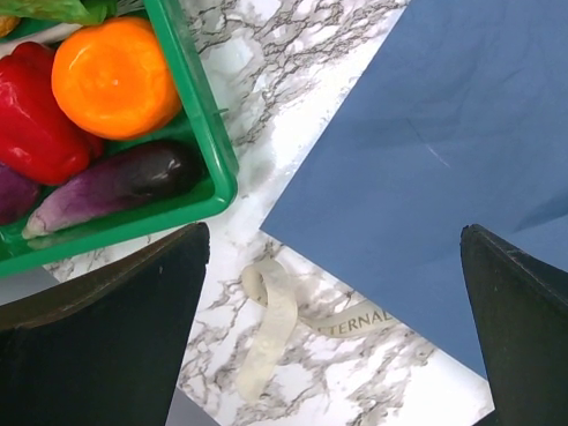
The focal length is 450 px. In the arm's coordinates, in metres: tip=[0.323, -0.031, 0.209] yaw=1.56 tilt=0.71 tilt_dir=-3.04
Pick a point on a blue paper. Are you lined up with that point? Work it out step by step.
Blue paper: at (535, 103)
Going straight down, the gripper lands at: (368, 158)
Error right in the image ≈ 0.118 m
Error up in the image ≈ 0.041 m
Image right, in the arm's axes = (cos(yaw), sin(yaw)) = (cos(1.56), sin(1.56)) = (0.011, 1.000)
Image up, in the arm's axes = (-sin(yaw), cos(yaw)) = (-1.000, 0.011)
Move = error right · image right + error up · image up = 0.118 · (0.011, 1.000) + 0.041 · (-1.000, 0.011) = (-0.040, 0.118) m
Goal = tip + move = (0.323, -0.031) + (-0.040, 0.118) = (0.283, 0.087) m
Distance to move = √((-0.040)² + 0.118²) = 0.125 m
Lined up (within 0.02 m)? 0.125 ≥ 0.02, so no
